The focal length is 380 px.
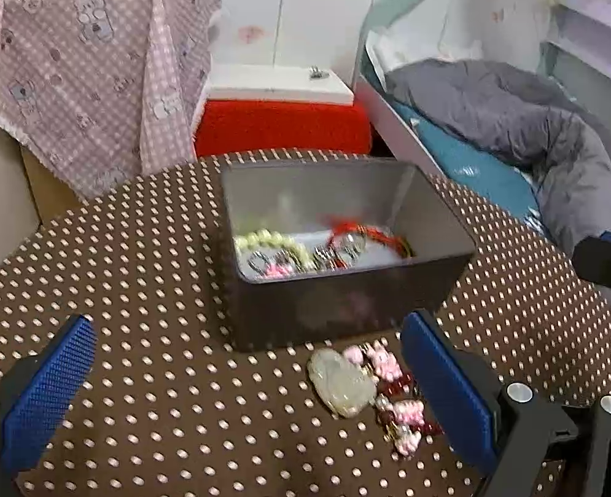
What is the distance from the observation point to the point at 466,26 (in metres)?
1.493

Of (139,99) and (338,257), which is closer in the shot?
(338,257)

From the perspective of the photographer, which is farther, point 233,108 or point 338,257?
point 233,108

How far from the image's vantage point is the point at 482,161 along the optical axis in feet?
3.486

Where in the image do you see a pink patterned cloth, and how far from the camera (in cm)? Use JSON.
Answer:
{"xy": [100, 63], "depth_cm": 69.9}

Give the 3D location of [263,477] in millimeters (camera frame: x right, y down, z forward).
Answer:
(-17, 115, 165)

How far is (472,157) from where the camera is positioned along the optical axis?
1067mm

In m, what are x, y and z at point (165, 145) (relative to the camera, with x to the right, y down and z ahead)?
(-0.318, -0.235, 0.804)

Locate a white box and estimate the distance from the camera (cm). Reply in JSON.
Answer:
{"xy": [277, 85], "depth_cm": 132.0}

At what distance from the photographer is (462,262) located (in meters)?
0.212

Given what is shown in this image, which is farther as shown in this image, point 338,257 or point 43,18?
point 43,18

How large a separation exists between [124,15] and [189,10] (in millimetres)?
401

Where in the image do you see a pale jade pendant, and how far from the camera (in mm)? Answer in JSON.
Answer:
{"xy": [339, 383], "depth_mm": 203}

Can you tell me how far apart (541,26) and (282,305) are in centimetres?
224.7

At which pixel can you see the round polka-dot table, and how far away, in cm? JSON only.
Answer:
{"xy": [155, 321], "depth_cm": 21.6}

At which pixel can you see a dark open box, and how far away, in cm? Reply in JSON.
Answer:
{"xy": [346, 254], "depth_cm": 28.2}

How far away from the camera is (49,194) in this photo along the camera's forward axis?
3.039 feet

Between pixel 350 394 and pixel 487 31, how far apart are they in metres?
1.968

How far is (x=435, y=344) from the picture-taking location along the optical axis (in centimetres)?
9.8

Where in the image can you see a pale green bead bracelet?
[278, 242]

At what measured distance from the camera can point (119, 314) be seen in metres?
0.213

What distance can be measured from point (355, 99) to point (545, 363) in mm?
1552

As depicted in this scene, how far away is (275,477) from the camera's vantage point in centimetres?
16.5
